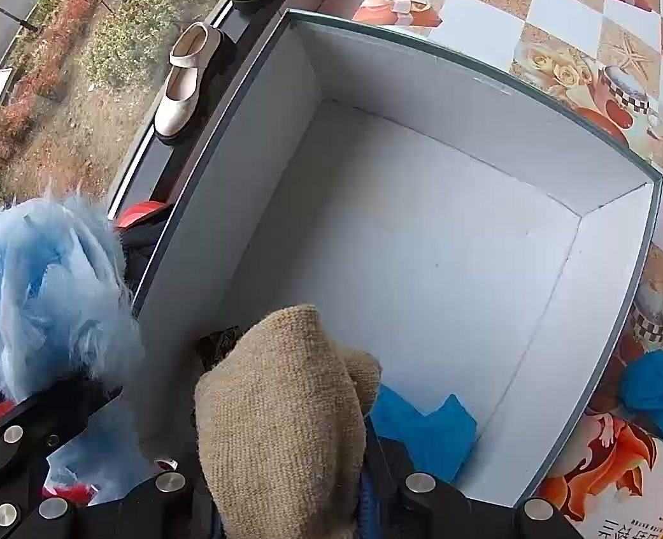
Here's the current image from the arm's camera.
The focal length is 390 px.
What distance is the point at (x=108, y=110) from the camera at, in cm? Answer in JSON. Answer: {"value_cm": 193.7}
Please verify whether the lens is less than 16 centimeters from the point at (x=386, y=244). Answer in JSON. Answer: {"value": false}
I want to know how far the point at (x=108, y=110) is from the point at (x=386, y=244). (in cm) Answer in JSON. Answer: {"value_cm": 235.7}
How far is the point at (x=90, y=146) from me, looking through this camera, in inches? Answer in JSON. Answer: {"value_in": 76.0}
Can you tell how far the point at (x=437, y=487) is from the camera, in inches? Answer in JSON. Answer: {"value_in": 2.9}
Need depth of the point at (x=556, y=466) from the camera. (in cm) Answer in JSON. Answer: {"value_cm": 16.3}
